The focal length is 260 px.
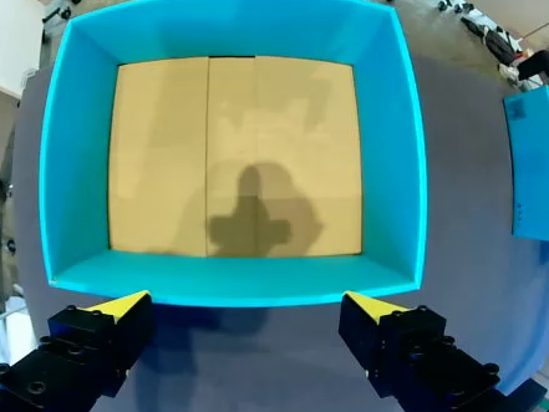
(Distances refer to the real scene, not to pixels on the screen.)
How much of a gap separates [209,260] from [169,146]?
159mm

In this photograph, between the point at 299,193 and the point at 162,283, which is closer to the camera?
the point at 162,283

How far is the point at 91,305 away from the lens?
0.322m

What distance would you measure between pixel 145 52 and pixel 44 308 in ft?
1.535

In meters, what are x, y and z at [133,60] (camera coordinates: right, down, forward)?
(-0.201, -0.213, 0.301)

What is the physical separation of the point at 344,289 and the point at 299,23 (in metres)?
0.287

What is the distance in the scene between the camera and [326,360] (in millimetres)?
365

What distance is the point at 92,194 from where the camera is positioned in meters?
0.275

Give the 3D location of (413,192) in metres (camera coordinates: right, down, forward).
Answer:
(0.136, -0.012, 0.230)

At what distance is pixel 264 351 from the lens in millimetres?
353

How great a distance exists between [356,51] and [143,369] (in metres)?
0.583

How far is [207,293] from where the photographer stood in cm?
21.4

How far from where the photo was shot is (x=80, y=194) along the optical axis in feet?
0.808

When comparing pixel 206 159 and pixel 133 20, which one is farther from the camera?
pixel 206 159

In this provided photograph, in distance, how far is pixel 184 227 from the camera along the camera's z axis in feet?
1.081

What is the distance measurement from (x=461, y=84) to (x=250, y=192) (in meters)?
0.453

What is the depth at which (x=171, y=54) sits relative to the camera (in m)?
0.303

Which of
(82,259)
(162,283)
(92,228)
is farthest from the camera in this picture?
(92,228)

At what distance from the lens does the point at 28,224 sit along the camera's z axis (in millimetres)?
303

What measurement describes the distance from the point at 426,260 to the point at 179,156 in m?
0.409

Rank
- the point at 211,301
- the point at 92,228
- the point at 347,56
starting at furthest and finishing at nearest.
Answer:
the point at 347,56 > the point at 92,228 > the point at 211,301

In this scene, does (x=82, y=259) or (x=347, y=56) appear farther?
(x=347, y=56)

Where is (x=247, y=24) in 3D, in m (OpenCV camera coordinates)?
(-0.027, -0.210, 0.251)
